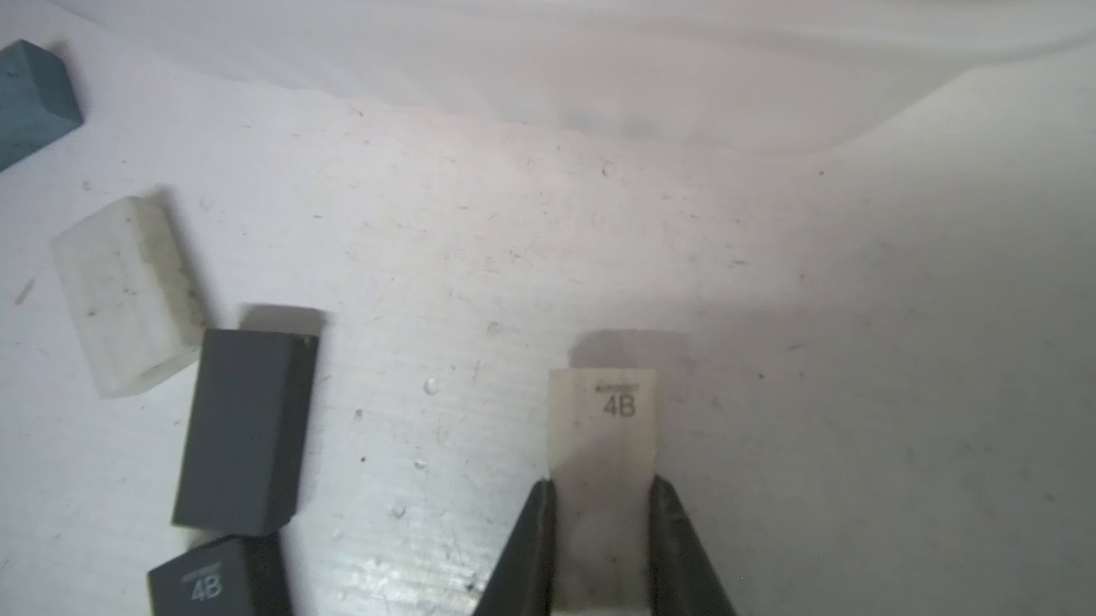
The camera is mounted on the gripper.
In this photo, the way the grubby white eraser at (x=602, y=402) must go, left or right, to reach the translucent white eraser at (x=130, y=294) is left.
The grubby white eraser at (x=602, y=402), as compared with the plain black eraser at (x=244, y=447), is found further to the right in the image.
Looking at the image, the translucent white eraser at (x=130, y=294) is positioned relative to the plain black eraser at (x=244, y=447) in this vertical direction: up.
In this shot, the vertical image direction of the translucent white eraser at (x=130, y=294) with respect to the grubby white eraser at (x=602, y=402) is up.
